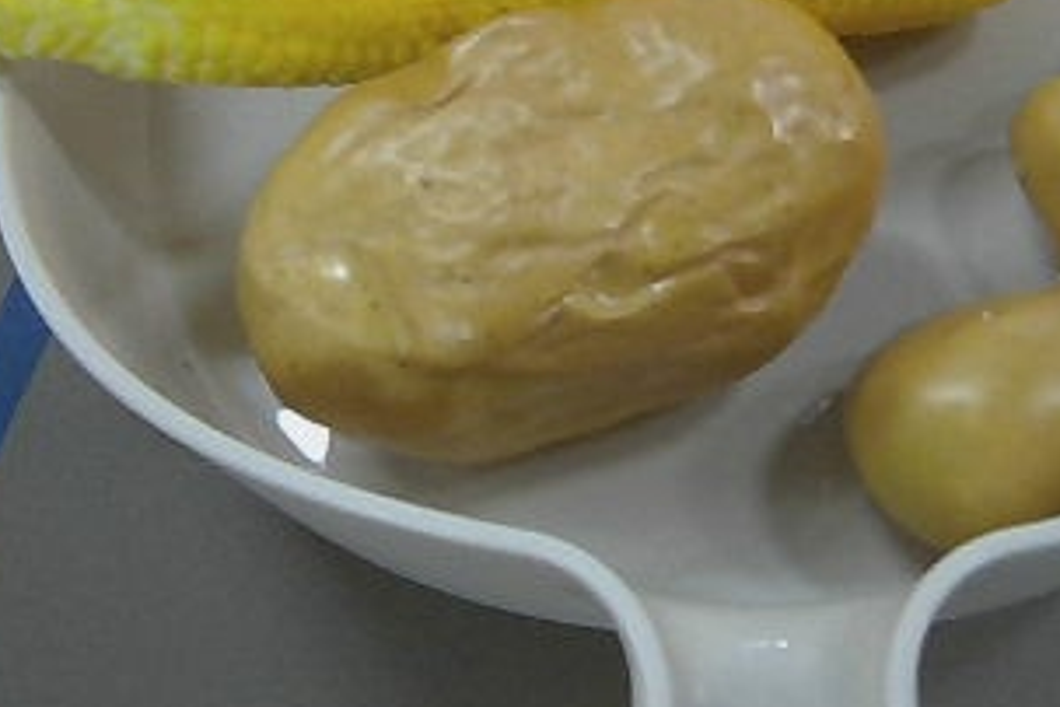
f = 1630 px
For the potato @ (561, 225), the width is 5.6 cm.
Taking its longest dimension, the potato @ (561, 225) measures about 8.6 cm.
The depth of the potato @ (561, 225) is 20.3 cm.
